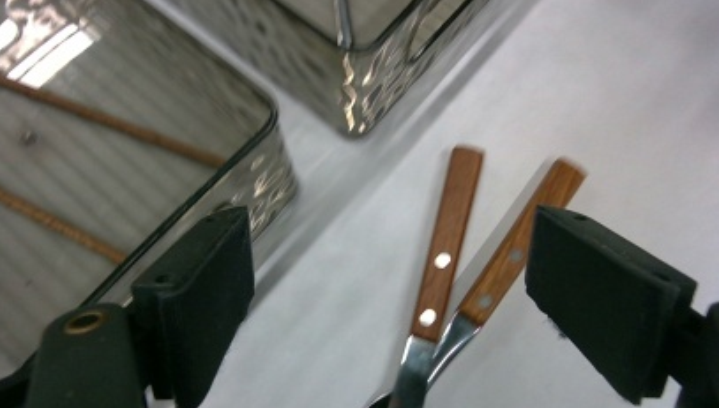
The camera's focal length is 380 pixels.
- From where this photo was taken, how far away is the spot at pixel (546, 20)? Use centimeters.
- That's 23.3 cm.
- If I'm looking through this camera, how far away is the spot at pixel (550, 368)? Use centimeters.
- Roughly 17.8 cm.
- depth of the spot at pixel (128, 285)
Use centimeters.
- The depth is 9.9 cm.
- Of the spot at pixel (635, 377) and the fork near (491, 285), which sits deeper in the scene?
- The fork near (491, 285) is farther.
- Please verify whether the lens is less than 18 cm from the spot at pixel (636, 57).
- no
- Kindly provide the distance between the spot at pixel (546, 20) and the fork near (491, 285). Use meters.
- I get 0.169 m.
